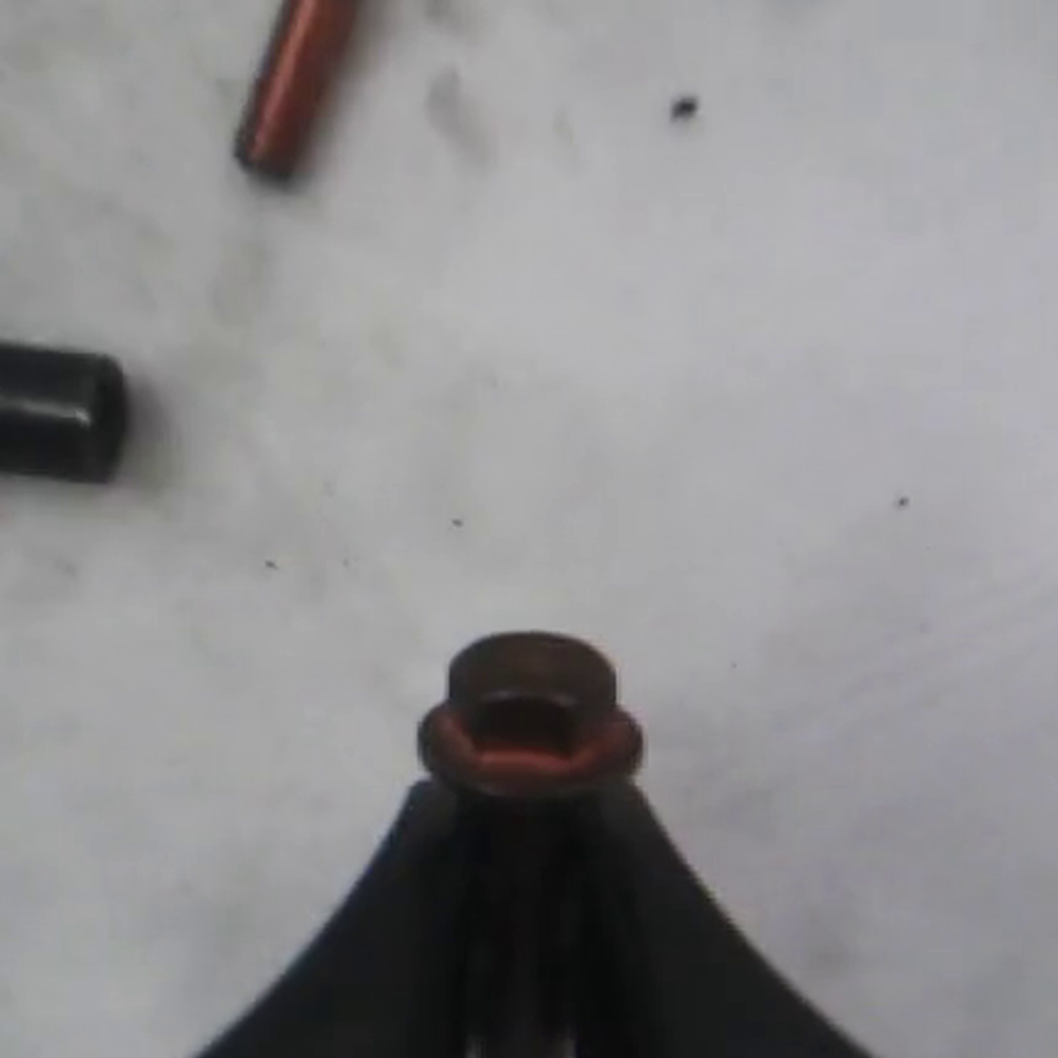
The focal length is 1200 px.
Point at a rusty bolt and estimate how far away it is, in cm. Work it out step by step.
Location: (526, 725)
Edges: (428, 715), (627, 715)
Apparent size = 627 − 428 = 199 px
Physical size ≈ 1.9 cm
Distance = focal length × physical size ÷ apparent size = 1200 × 1.9 ÷ 199 = 11.5 cm
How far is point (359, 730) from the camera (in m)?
0.19
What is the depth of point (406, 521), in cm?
18.6
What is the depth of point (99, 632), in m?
0.18
